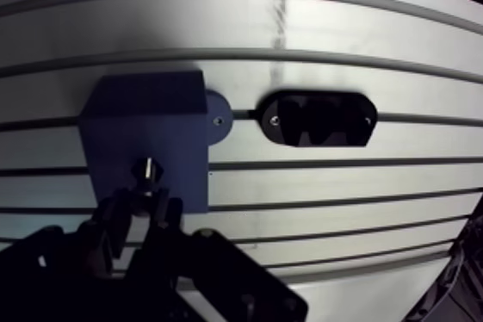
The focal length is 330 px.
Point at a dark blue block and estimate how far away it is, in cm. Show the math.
Location: (142, 118)
Opposite edges: (82, 145), (206, 141)
Size in pixels = √((206 − 82)² + (145 − 141)²) = 124 px
Real size ≈ 7.2 cm
Depth = focal length × real size / size in pixels = 330 × 7.2 / 124 = 19.2 cm
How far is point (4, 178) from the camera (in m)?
0.28
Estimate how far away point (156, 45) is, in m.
0.22
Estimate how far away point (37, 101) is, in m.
0.24
